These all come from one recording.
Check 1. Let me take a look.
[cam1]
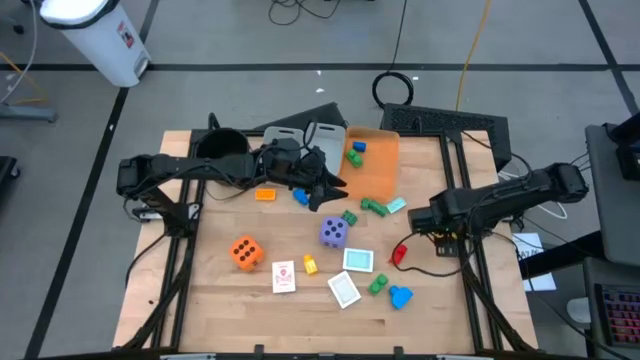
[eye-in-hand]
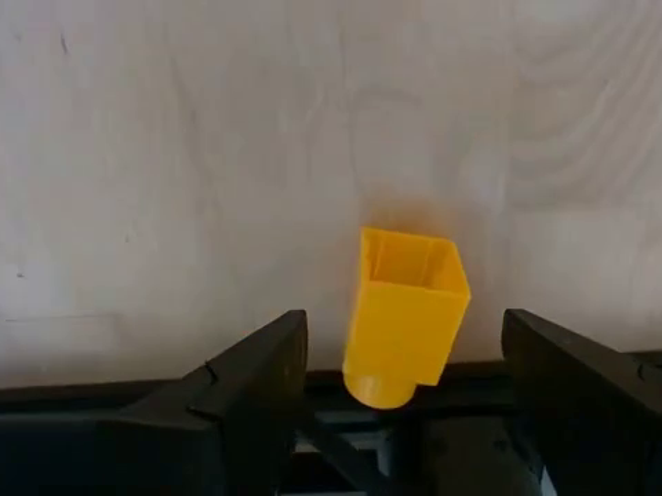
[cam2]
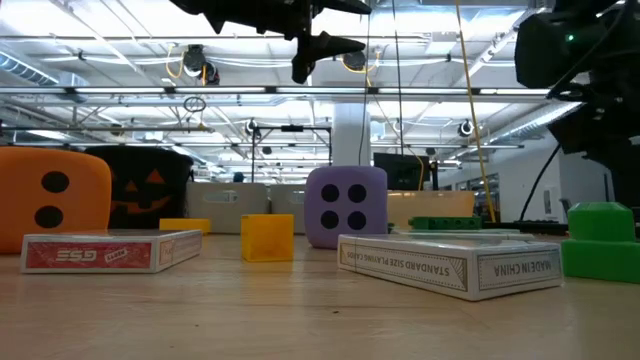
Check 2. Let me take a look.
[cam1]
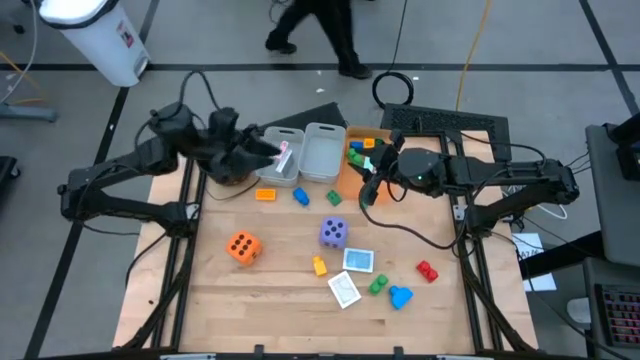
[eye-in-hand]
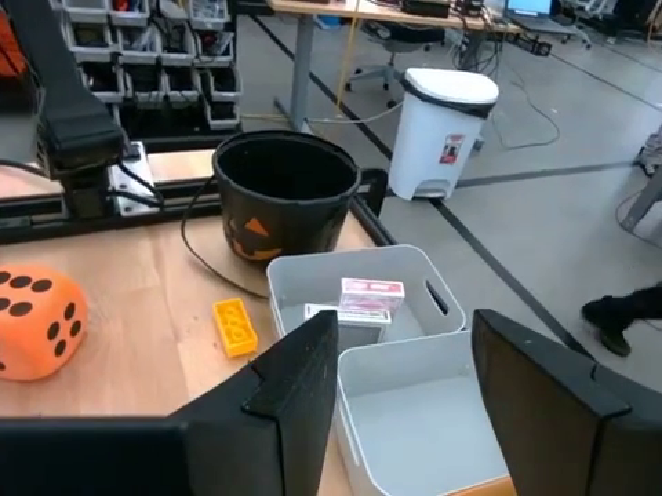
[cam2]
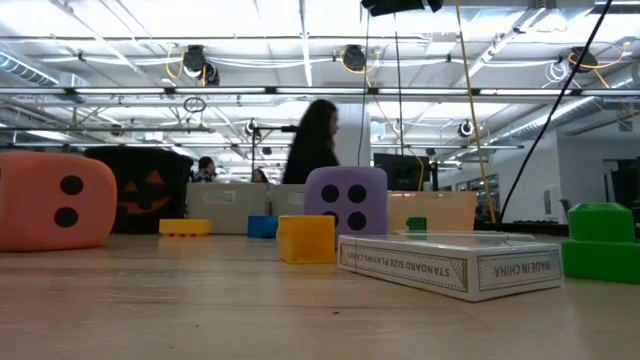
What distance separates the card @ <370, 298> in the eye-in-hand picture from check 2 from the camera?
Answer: 46.0 cm
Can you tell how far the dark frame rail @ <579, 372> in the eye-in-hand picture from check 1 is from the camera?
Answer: 7.1 cm
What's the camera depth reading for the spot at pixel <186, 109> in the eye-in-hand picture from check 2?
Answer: 222.5 cm
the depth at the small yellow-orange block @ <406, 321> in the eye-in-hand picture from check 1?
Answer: 11.7 cm
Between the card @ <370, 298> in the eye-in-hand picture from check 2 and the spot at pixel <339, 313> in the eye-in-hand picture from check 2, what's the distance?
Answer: 3.5 cm
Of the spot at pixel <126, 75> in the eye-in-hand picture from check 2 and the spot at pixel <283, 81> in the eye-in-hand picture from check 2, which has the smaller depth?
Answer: the spot at pixel <126, 75> in the eye-in-hand picture from check 2
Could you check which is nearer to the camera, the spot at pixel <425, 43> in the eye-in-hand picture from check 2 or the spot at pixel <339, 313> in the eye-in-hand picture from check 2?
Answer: the spot at pixel <339, 313> in the eye-in-hand picture from check 2
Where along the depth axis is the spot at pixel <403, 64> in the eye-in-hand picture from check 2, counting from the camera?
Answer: 349.9 cm
